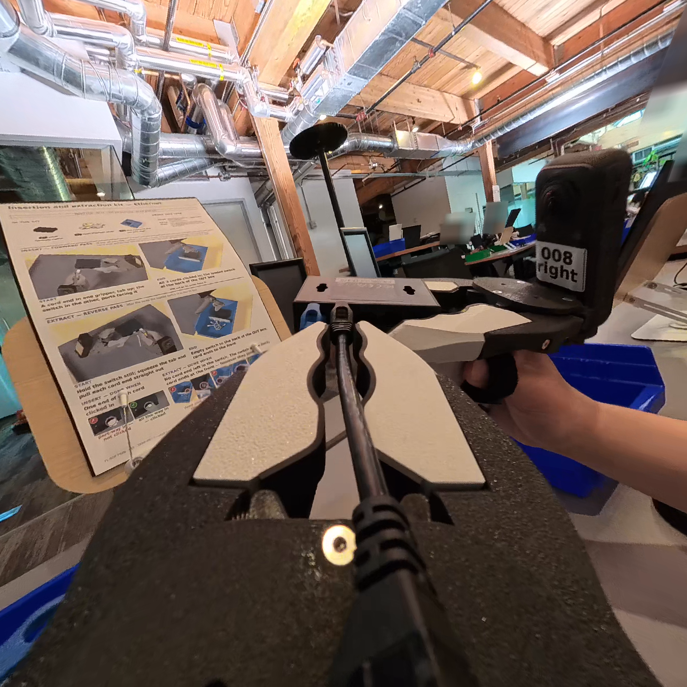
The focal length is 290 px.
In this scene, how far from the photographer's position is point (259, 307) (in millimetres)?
502

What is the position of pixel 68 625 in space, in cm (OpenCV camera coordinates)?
(-4.1, 4.2, 4.3)

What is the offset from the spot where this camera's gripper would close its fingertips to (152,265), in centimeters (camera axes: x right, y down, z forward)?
(-29.8, -11.4, 30.6)

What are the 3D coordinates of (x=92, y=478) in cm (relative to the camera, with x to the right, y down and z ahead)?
(-29.1, 15.6, 33.5)

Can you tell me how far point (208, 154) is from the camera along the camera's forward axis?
316.8 centimetres

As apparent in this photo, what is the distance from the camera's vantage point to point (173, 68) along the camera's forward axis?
2.19m

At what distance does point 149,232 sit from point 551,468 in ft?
2.17

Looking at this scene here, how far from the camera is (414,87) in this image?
432.1 centimetres

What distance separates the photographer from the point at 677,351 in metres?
0.59

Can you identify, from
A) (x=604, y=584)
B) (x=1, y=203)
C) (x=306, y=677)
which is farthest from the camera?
(x=1, y=203)

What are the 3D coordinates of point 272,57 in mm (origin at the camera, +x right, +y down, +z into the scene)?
(-603, -2414, 2435)

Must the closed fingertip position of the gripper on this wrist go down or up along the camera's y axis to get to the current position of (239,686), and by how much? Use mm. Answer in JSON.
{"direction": "down", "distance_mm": 51}

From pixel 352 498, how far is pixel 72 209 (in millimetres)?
619

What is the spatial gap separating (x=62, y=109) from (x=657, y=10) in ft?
21.43

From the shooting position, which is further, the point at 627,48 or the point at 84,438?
the point at 627,48

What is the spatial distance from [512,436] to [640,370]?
30.6 centimetres

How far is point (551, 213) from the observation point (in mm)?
183

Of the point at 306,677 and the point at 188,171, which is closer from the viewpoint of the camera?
the point at 306,677

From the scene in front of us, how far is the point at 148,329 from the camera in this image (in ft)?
1.34

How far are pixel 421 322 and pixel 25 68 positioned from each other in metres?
3.14

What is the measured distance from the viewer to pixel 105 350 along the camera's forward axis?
1.239 ft

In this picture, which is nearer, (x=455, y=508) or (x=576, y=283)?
(x=455, y=508)

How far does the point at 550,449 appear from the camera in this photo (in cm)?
20.5

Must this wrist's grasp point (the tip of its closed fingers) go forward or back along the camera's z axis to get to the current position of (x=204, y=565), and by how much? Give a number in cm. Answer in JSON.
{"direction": "back", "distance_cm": 9.8}

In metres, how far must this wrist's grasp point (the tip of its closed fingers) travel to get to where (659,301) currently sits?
1.15

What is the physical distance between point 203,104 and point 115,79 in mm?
927

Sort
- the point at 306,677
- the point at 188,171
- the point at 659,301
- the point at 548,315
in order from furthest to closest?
the point at 188,171, the point at 659,301, the point at 548,315, the point at 306,677
